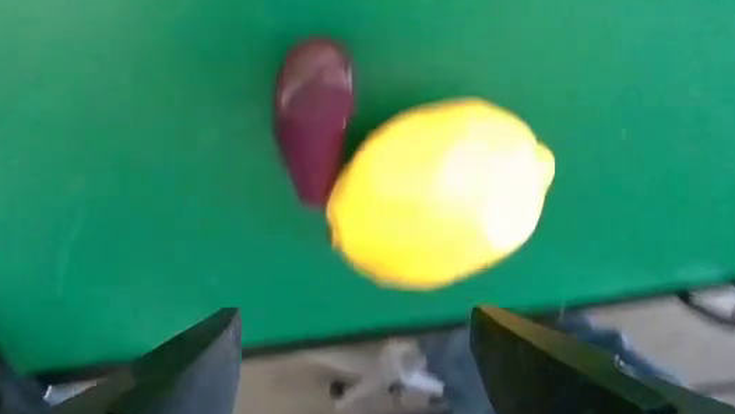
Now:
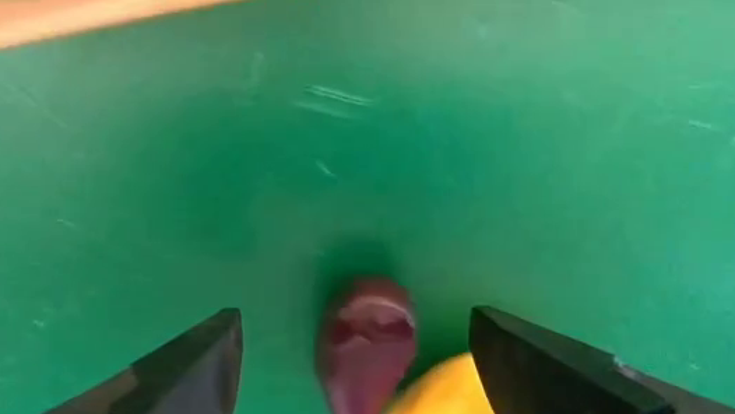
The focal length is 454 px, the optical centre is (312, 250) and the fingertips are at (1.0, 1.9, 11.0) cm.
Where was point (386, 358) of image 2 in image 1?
[330, 108]
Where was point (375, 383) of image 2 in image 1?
[322, 134]
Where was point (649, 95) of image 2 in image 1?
out of view
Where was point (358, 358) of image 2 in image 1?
[302, 111]
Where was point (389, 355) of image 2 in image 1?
[333, 106]
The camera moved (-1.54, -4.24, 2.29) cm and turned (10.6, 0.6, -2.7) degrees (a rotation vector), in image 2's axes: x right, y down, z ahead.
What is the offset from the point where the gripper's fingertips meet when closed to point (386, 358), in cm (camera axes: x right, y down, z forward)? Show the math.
In image 1: (330, 108)
Lens distortion: small
Without the rotation = (330, 108) rotated by (-10.6, -0.6, 2.7) degrees = (329, 197)
Disparity in y = 197 - 358 = -161 px
Pixels from centre = 197 - 250 = -53 px
Depth = (focal length * move down - pixels from centre * move ahead) / disparity = (454 * (-4.24) - (-53) * 2.29) / (-161) = (-1924.96 - (-121.37)) / (-161) = -1803.59 / (-161) = 11.2 cm
Right of the camera = (x - centre x) * depth / focal length = (386 - 312) * 11.2 / 454 = 1.8 cm
Down from the camera = (y - centre y) * depth / focal length = (358 - 250) * 11.2 / 454 = 2.7 cm
From the fingertips = (right, down, depth) - fingertips = (1.8, 2.7, 11.2) - (1.0, 1.9, 11.0) = (0.8, 0.8, 0.2) cm
Would the fingertips close on that exact spot? yes
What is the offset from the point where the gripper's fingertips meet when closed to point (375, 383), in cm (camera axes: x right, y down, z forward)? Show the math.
In image 1: (322, 134)
Lens distortion: small
Without the rotation = (322, 134) rotated by (-10.6, -0.6, 2.7) degrees = (320, 221)
Disparity in y = 221 - 383 = -162 px
Pixels from centre = 221 - 250 = -29 px
Depth = (focal length * move down - pixels from centre * move ahead) / disparity = (454 * (-4.24) - (-29) * 2.29) / (-162) = (-1924.96 - (-66.41)) / (-162) = -1858.55 / (-162) = 11.5 cm
Right of the camera = (x - centre x) * depth / focal length = (375 - 312) * 11.5 / 454 = 1.6 cm
Down from the camera = (y - centre y) * depth / focal length = (383 - 250) * 11.5 / 454 = 3.4 cm
From the fingertips = (right, down, depth) - fingertips = (1.6, 3.4, 11.5) - (1.0, 1.9, 11.0) = (0.6, 1.5, 0.5) cm
Would the fingertips close on that exact spot? maybe
